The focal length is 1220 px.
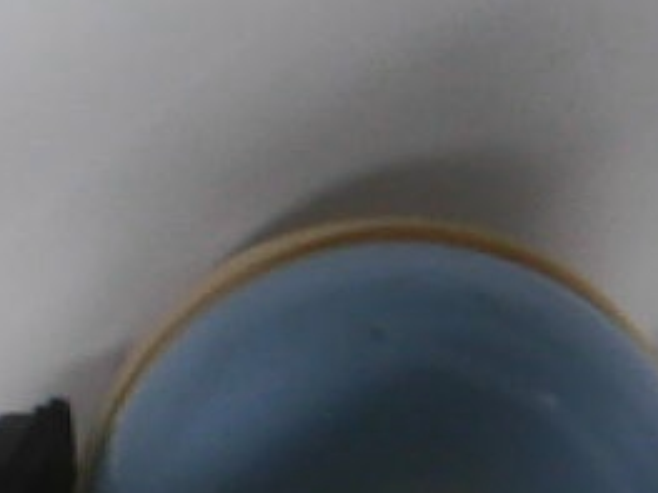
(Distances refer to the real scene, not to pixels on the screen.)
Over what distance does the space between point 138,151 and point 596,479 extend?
0.077 metres

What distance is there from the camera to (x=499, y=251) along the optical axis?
150mm

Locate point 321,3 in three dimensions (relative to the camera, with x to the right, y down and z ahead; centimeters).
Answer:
(-0.1, -3.0, 15.2)

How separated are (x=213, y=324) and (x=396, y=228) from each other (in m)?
0.051

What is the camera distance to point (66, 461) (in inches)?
4.56

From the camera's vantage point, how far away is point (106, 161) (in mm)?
149

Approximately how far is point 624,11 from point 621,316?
3.9 cm

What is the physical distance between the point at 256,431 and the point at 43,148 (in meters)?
0.068

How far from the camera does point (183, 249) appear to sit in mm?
149

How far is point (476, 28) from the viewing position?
15.3 centimetres

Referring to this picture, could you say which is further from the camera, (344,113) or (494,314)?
(344,113)

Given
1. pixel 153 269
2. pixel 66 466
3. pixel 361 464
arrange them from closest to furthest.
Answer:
pixel 361 464, pixel 66 466, pixel 153 269

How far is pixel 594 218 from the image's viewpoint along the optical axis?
152 millimetres

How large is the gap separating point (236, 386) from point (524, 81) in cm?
7.3

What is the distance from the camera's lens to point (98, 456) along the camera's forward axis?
0.340 feet

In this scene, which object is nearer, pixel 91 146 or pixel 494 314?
pixel 494 314

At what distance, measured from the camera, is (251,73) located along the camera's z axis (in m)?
0.151

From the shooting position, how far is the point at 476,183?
15.1 cm

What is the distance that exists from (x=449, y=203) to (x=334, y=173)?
15mm

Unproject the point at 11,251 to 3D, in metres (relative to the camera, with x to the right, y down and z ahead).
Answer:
(-0.038, 0.001, 0.148)

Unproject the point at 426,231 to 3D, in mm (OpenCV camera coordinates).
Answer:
(12, -2, 149)

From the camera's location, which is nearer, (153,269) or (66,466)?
(66,466)

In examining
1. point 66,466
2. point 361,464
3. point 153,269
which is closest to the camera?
point 361,464
